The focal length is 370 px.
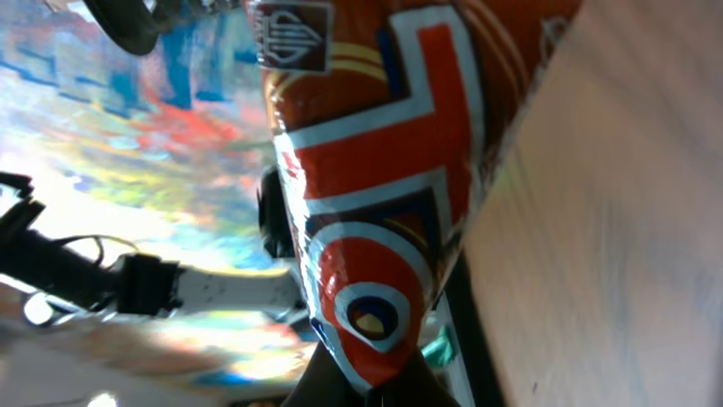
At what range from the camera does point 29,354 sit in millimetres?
2332

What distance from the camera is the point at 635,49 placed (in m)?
0.10

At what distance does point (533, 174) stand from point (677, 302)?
0.08 metres

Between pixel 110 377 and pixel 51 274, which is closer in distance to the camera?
pixel 51 274

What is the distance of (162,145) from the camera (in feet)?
3.44

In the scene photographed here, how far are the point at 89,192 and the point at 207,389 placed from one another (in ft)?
10.27

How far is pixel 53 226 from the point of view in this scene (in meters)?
1.31

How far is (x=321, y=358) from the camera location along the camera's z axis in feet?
0.23

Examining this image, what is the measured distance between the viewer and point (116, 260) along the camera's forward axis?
0.48m

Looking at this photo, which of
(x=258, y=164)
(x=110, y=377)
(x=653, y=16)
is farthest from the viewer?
(x=110, y=377)

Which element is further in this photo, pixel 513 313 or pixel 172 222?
pixel 172 222

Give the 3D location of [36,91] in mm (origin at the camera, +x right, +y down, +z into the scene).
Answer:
(-756, -261, 854)

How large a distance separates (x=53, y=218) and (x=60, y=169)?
0.31 meters

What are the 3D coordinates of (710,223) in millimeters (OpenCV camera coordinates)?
(82, 5, 84)

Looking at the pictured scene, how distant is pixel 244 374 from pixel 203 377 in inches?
15.03

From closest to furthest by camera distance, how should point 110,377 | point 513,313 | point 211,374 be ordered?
point 513,313 → point 110,377 → point 211,374

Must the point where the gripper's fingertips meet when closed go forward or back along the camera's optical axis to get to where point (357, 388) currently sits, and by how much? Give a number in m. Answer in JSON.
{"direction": "back", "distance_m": 0.026}

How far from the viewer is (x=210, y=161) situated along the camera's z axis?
1.13 meters

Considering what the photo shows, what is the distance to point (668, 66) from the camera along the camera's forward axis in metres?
0.09

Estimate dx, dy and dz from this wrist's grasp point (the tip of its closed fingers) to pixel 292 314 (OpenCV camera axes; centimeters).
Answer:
(-10.8, 14.9, 50.3)

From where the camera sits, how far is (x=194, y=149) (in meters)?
1.08

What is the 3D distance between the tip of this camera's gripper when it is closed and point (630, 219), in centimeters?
8.8

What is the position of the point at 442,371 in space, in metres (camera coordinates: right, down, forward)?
(0.071, 0.143, 0.308)

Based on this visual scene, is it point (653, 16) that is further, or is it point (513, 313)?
point (513, 313)

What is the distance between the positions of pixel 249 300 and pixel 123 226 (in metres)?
1.08

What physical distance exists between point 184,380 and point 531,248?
4098mm

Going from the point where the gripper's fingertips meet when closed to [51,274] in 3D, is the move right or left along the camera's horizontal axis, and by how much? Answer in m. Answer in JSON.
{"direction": "left", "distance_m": 0.356}
